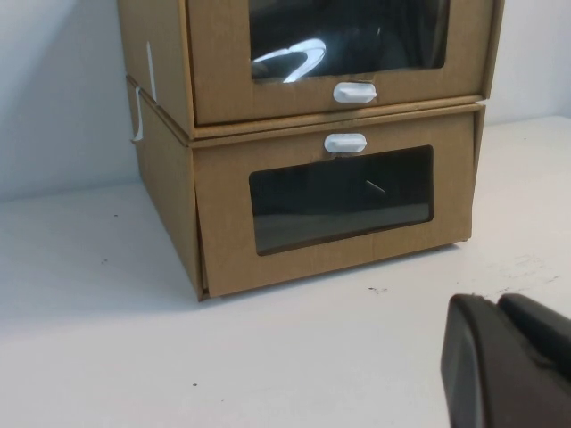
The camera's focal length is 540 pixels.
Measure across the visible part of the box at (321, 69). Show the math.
Actual span ≈ 39.1 cm
Opposite edges: (127, 69), (492, 69)
Span in pixels = 492 - 127 = 365 px
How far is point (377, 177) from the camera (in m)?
0.477
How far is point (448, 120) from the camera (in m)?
0.477
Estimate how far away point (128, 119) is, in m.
0.697
